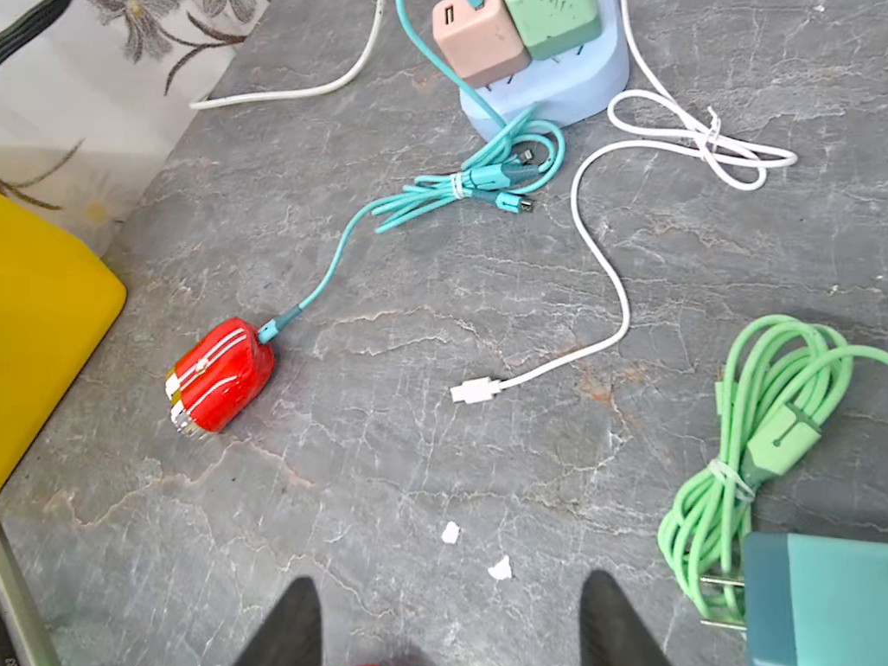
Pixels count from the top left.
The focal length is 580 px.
Seen from the camera, the teal charger at [838, 630] lies at a depth of 16.7 cm.
Lining my fingers up with the teal charger at [838, 630] takes a sideways move of 11.4 cm right.
Viewed through the wrist-mounted camera, the teal charger at [838, 630] is displaced vertically from the gripper's boresight by 7.0 cm down.
